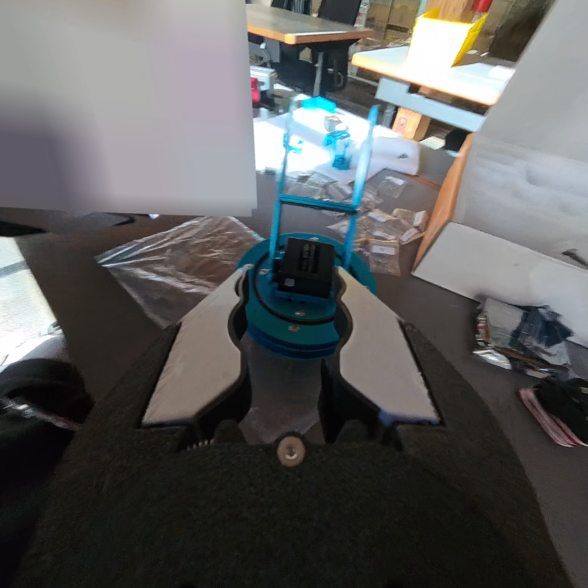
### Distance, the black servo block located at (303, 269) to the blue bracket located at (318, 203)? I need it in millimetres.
47 mm

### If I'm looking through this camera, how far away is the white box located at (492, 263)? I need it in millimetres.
263 mm

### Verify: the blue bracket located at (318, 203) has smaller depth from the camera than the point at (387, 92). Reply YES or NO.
YES

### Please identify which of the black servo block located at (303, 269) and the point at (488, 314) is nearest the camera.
the black servo block located at (303, 269)

